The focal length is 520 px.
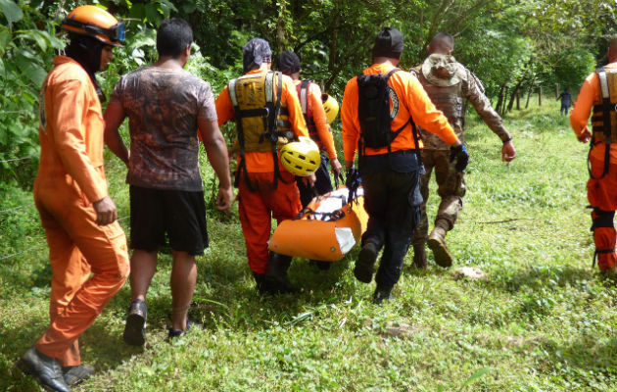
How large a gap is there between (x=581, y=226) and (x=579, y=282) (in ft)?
9.70

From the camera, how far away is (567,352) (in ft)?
12.5

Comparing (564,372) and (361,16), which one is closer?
(564,372)

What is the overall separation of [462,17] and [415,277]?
401 inches

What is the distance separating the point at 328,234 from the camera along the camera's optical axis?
459 cm

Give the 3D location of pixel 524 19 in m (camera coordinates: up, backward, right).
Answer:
(5.23, -15.35, 6.38)

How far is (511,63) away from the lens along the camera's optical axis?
23109 millimetres

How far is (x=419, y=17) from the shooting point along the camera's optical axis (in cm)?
1290

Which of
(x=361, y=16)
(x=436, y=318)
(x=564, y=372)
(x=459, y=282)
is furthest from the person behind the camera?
(x=361, y=16)

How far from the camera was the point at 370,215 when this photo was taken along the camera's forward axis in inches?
193

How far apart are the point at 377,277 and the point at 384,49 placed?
206cm

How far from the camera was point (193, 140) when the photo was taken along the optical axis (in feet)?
12.8

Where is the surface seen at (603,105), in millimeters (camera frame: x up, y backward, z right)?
(888, -5090, 2894)

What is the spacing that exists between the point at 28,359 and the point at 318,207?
272cm

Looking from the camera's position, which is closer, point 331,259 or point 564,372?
point 564,372

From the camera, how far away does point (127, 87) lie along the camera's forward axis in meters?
3.80

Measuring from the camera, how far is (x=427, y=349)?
12.6 feet

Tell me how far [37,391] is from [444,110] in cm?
447

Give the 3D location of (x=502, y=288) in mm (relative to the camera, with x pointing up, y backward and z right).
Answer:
(-950, -5332, 1996)

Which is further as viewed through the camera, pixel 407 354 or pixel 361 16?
pixel 361 16

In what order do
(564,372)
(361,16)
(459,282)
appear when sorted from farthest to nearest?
(361,16)
(459,282)
(564,372)

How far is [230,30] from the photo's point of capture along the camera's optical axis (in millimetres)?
12531

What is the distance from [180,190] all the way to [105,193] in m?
0.83
